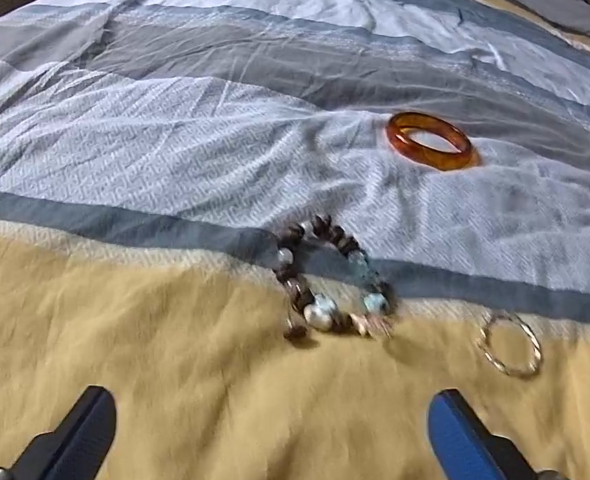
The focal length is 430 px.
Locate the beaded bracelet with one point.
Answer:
(333, 285)

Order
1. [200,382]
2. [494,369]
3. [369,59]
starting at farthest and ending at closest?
[369,59] → [494,369] → [200,382]

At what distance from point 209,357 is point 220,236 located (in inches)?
2.77

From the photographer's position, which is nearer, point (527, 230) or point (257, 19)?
point (527, 230)

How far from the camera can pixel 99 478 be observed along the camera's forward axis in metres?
0.130

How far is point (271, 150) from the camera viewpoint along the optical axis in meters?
0.285

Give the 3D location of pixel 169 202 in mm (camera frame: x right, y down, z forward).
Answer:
(-72, -22, 236)

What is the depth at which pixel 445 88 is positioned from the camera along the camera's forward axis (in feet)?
1.401

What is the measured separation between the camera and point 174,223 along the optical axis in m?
0.226

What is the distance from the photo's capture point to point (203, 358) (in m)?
0.174

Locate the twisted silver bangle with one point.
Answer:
(510, 343)

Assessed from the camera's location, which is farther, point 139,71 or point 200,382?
point 139,71

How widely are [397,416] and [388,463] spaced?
0.070 feet

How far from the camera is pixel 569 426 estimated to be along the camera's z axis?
0.558 ft

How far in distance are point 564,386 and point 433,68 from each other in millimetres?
400

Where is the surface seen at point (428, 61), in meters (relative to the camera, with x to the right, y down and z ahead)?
(0.169, -0.226, 0.485)

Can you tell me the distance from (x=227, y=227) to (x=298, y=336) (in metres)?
0.074

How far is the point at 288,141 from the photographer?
0.296 m

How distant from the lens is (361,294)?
0.213 meters

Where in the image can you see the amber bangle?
[433,141]
